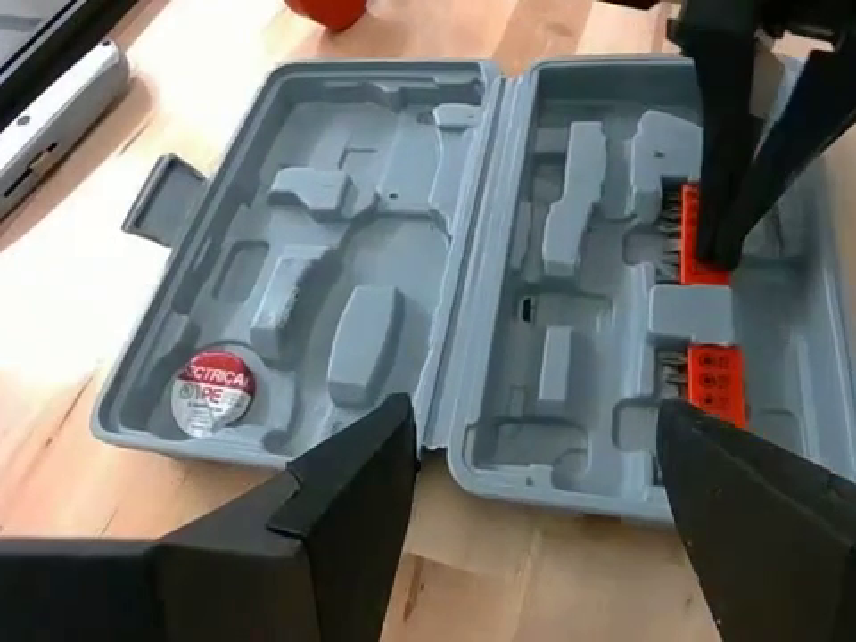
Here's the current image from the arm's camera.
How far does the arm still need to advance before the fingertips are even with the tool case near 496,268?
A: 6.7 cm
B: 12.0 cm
B

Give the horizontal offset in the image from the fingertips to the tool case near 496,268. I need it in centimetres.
left: 0.5 cm

